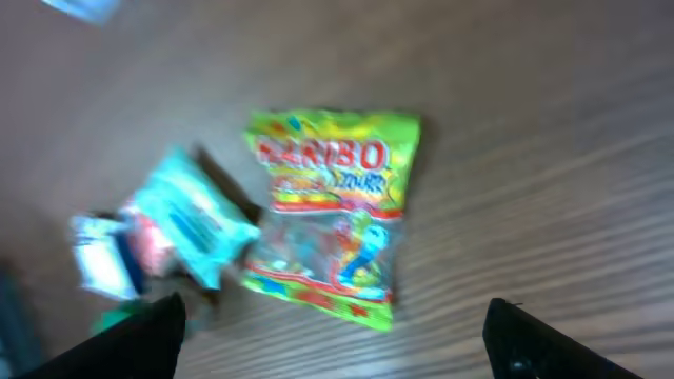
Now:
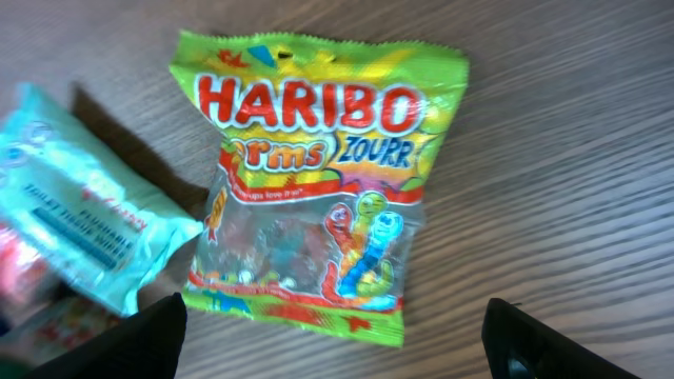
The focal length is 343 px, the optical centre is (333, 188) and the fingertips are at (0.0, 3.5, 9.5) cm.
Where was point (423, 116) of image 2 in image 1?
[389, 159]
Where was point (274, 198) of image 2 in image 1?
[296, 210]
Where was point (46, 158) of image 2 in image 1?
[180, 185]
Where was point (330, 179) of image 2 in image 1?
[331, 199]
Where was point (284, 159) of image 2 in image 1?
[301, 185]
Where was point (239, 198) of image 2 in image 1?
[275, 209]
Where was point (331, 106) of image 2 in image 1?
[329, 153]
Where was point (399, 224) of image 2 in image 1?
[385, 236]
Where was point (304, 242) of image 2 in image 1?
[318, 243]
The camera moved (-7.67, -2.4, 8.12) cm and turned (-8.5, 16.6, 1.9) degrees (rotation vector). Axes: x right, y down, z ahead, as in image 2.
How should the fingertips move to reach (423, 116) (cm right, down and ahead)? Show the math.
Same point in image 1: (389, 159)
Lens distortion: small
With the camera's turn undone = (389, 159) rotated by (8.5, -16.6, -1.9) degrees = (287, 106)
Disparity in x = 287 − 423 = -136 px
Pixels from centre = 287 − 333 = -46 px
Depth = (focal length × move right − pixels from centre × move ahead) / disparity = (343 × (-7.67) − (-46) × 8.12) / (-136) = (-2630.81 − (-373.52)) / (-136) = -2257.29 / (-136) = 16.6 cm
Right of the camera = (x − centre x) × depth / focal length = (423 − 333) × 16.6 / 343 = 4.4 cm
Down from the camera = (y − centre y) × depth / focal length = (116 − 188) × 16.6 / 343 = -3.5 cm
Offset = (right, down, depth) − fingertips = (4.4, -3.5, 16.6) − (0.0, 3.5, 9.5) = (4.4, -7.0, 7.1) cm
Between the fingers? no
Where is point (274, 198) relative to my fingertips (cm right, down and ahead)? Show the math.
Same point in image 1: (296, 210)
Lens distortion: small
With the camera's turn undone = (296, 210) rotated by (8.5, -16.6, -1.9) degrees = (189, 161)
Disparity in x = 189 − 274 = -85 px
Pixels from centre = 189 − 333 = -144 px
Depth = (focal length × move right − pixels from centre × move ahead) / disparity = (343 × (-7.67) − (-144) × 8.12) / (-85) = (-2630.81 − (-1169.28)) / (-85) = -1461.53 / (-85) = 17.2 cm
Right of the camera = (x − centre x) × depth / focal length = (274 − 333) × 17.2 / 343 = -3.0 cm
Down from the camera = (y − centre y) × depth / focal length = (198 − 188) × 17.2 / 343 = 0.5 cm
Offset = (right, down, depth) − fingertips = (-3.0, 0.5, 17.2) − (0.0, 3.5, 9.5) = (-3.0, -3.0, 7.7) cm
Between the fingers? no
